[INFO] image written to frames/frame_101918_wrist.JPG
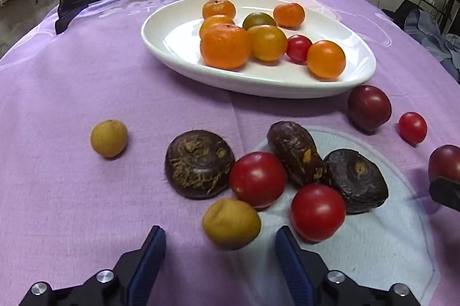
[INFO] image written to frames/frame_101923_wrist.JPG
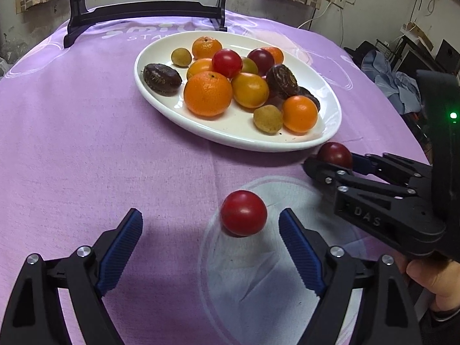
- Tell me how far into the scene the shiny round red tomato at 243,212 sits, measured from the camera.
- 12.2cm.
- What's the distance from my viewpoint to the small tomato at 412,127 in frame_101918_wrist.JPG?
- 15.9cm.
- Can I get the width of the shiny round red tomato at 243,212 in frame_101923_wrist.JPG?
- 3.2cm.
